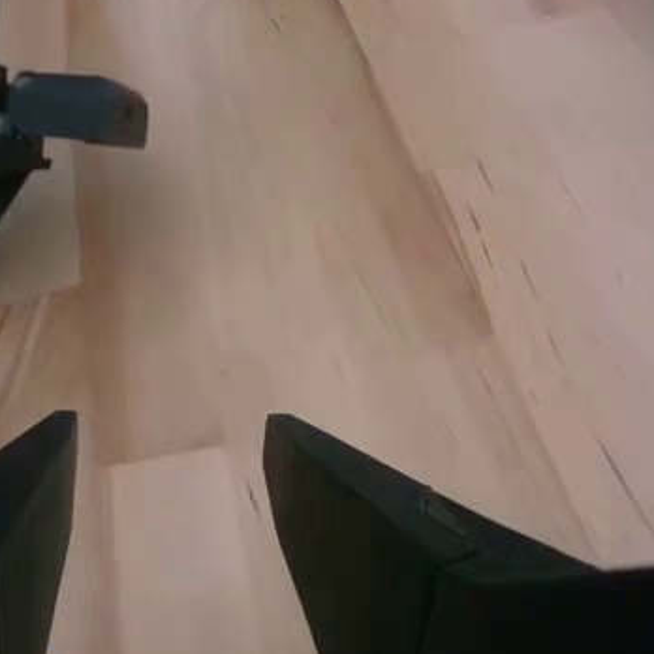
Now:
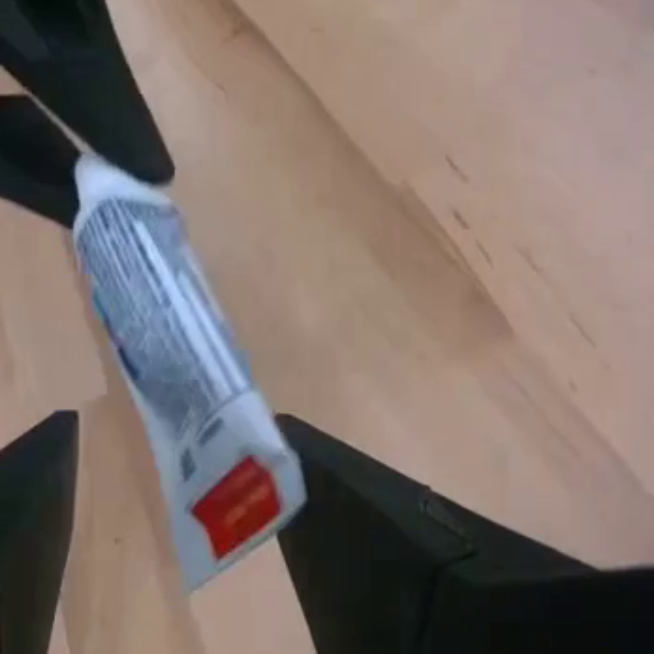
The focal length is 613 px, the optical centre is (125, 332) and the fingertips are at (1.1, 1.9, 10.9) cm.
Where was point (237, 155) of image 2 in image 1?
[273, 95]
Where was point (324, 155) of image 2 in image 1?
[361, 123]
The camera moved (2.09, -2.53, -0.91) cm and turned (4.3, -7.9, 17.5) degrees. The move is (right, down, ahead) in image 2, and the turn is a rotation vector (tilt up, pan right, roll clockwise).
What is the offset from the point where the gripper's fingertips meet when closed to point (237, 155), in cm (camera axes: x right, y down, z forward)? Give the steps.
Same point in image 1: (273, 95)
Lens distortion: small
Corrected for the turn = (273, 95) rotated by (-4.3, 7.9, -17.5) degrees = (286, 93)
Parallax in y = 93 − 155 = -62 px
Pixels from centre = 93 − 332 = -239 px
Depth = (focal length × move down − pixels from centre × move ahead) / parallax = (613 × (-2.53) − (-239) × (-0.91)) / (-62) = (-1550.89 − 217.49) / (-62) = -1768.38 / (-62) = 28.5 cm
Right of the camera = (x − centre x) × depth / focal length = (237 − 125) × 28.5 / 613 = 5.2 cm
Down from the camera = (y − centre y) × depth / focal length = (155 − 332) × 28.5 / 613 = -8.2 cm
Offset = (right, down, depth) − fingertips = (5.2, -8.2, 28.5) − (1.1, 1.9, 10.9) = (4.1, -10.1, 17.6) cm
Between the fingers? no
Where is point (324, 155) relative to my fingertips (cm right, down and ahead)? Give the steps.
Same point in image 1: (361, 123)
Lens distortion: small
Corrected for the turn = (361, 123) rotated by (-4.3, 7.9, -17.5) degrees = (383, 87)
Parallax in y = 87 − 155 = -68 px
Pixels from centre = 87 − 332 = -245 px
Depth = (focal length × move down − pixels from centre × move ahead) / parallax = (613 × (-2.53) − (-245) × (-0.91)) / (-68) = (-1550.89 − 222.95) / (-68) = -1773.84 / (-68) = 26.1 cm
Right of the camera = (x − centre x) × depth / focal length = (324 − 125) × 26.1 / 613 = 8.5 cm
Down from the camera = (y − centre y) × depth / focal length = (155 − 332) × 26.1 / 613 = -7.5 cm
Offset = (right, down, depth) − fingertips = (8.5, -7.5, 26.1) − (1.1, 1.9, 10.9) = (7.4, -9.4, 15.2) cm
Between the fingers? no
